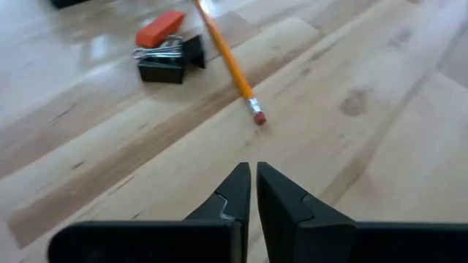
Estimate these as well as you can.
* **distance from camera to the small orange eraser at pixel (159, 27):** 193 mm
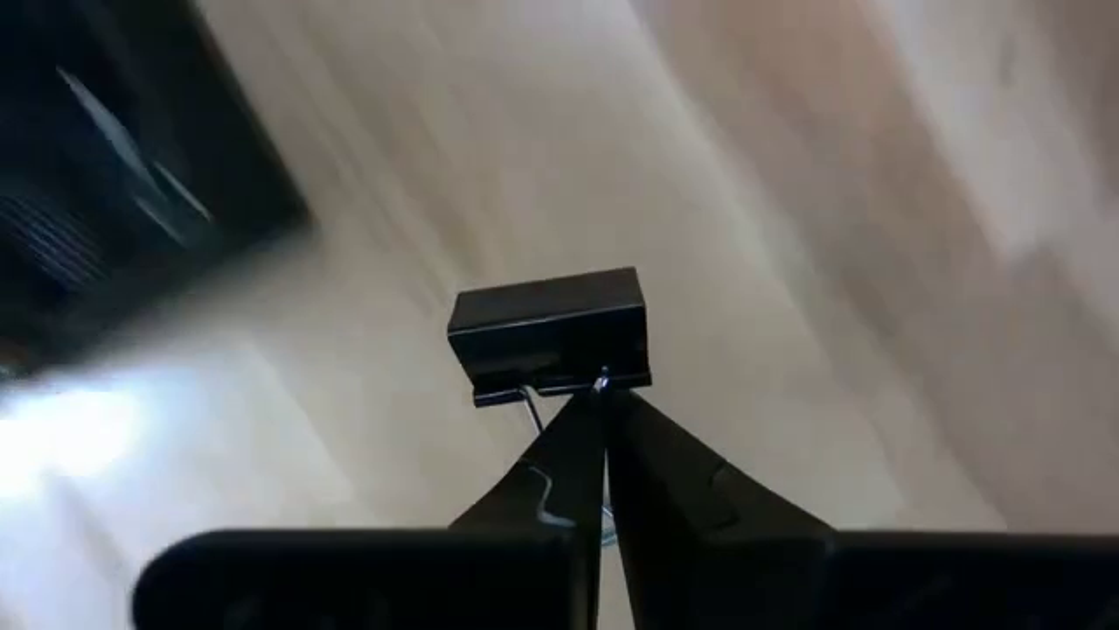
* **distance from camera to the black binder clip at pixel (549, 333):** 98 mm
